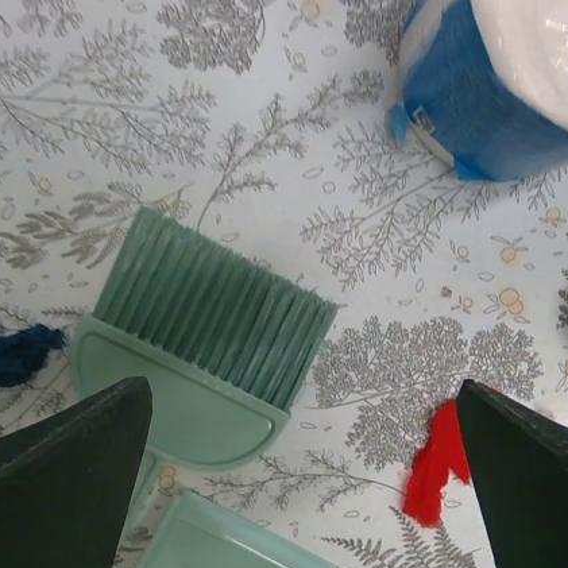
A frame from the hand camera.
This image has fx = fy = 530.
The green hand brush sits 285 mm from the camera.
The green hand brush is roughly 116 mm across.
